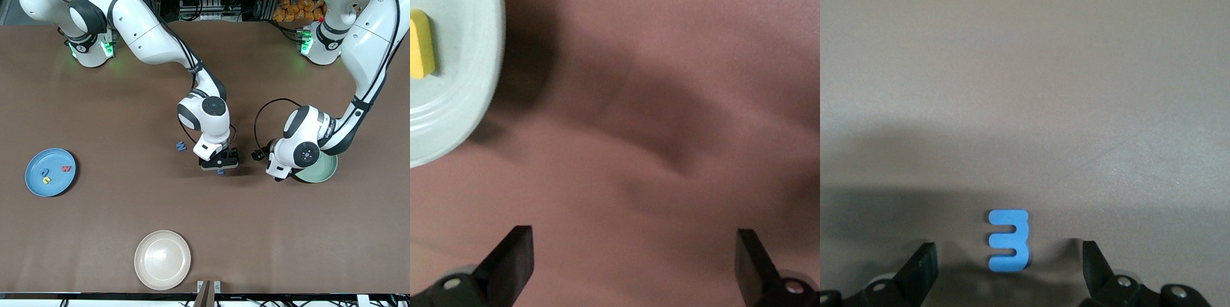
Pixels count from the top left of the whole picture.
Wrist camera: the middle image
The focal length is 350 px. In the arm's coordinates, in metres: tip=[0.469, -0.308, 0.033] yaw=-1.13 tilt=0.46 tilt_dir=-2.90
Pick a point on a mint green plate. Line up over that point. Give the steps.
Mint green plate: at (455, 126)
Spot straight below the gripper: (645, 187)
Gap right in the picture ≈ -0.092 m
Gap up in the picture ≈ 0.047 m
Picture right, in the arm's axes = (cos(yaw), sin(yaw)) = (cos(-1.13), sin(-1.13)) = (0.427, -0.904)
Picture up, in the arm's axes = (-sin(yaw), cos(yaw)) = (0.904, 0.427)
Move = gap right · picture right + gap up · picture up = -0.092 · (0.427, -0.904) + 0.047 · (0.904, 0.427) = (0.003, 0.103) m
Goal = tip + move = (0.469, -0.308) + (0.003, 0.103) = (0.472, -0.205) m
Length of the move = √(0.003² + 0.103²) = 0.103 m
Already lined up (within 0.02 m)? 0.103 ≥ 0.02, so no
